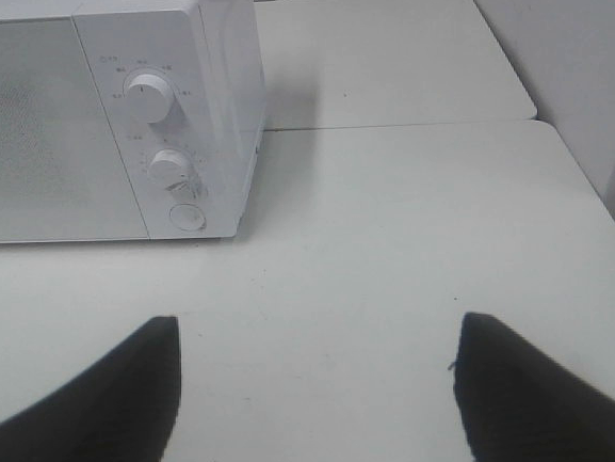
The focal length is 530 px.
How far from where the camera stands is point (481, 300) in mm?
490

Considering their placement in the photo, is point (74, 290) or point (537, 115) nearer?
point (74, 290)

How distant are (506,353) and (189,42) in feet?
1.286

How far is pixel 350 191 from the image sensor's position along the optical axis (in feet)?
2.079

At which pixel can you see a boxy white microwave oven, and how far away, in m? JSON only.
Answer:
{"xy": [116, 118], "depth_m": 0.471}

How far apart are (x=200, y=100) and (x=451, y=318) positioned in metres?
0.291

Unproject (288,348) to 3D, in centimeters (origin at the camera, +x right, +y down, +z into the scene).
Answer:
(-1.7, 10.2, 46.8)

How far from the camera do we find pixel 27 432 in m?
0.074

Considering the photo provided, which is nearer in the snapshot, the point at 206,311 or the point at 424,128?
the point at 206,311

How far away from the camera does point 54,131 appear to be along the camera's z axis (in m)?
0.484

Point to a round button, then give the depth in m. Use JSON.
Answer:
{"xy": [187, 217], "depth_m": 0.544}

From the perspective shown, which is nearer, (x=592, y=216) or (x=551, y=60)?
(x=592, y=216)

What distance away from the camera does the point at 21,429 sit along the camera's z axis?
75 mm

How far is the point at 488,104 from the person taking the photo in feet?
2.528

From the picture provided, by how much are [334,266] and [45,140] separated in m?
0.295

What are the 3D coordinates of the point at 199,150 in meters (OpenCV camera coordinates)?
(-0.099, -0.074, 0.489)

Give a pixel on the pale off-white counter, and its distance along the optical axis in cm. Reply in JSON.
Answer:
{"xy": [403, 247], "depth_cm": 55.2}

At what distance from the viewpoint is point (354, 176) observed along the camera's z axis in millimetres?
656

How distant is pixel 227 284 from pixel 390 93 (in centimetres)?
43.9

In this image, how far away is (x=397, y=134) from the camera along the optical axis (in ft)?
2.375
